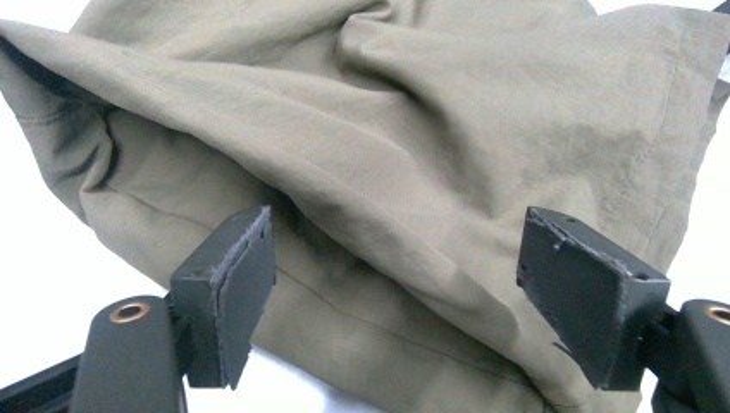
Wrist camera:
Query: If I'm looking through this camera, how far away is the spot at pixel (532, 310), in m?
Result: roughly 0.135 m
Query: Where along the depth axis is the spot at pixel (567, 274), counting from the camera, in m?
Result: roughly 0.081 m
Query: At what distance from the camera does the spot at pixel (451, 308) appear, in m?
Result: roughly 0.113 m
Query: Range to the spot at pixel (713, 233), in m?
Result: roughly 0.185 m
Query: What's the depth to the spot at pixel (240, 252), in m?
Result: roughly 0.075 m
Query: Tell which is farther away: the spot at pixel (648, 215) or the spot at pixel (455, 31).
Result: the spot at pixel (455, 31)
